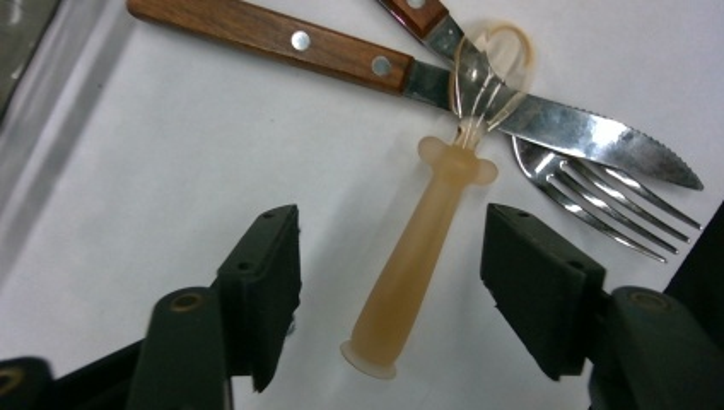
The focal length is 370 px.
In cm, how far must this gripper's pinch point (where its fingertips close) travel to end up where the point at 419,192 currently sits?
2.5

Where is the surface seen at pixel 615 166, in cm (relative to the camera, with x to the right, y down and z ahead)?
(8.7, -1.3, 12.6)

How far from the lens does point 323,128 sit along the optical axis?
0.132 metres

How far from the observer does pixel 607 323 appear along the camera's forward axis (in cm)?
6.6

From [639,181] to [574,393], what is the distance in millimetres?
80

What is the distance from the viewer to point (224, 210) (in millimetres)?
133

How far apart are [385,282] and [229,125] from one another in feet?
0.256

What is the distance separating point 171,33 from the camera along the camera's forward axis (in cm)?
13.2

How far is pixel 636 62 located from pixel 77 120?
0.200m

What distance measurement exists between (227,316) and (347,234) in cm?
7.0

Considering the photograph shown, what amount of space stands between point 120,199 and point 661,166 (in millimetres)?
190

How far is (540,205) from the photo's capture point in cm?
13.2

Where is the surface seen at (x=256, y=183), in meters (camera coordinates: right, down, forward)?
(-0.038, -0.008, 0.133)

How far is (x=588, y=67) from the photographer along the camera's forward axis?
129mm

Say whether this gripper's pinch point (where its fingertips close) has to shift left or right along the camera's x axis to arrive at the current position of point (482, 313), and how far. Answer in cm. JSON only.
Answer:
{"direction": "right", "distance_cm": 3.4}

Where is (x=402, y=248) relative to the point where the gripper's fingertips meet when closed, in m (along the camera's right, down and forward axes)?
(0.004, 0.007, 0.010)

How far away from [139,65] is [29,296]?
0.094 meters

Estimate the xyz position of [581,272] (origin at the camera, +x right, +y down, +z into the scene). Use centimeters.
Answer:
(4.0, 1.2, 6.8)

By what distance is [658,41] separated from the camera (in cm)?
12.9

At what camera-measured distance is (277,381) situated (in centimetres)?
13.5

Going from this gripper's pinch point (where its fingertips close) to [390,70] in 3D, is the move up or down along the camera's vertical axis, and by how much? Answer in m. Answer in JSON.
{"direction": "up", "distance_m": 0.051}

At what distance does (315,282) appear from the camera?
13.4 cm
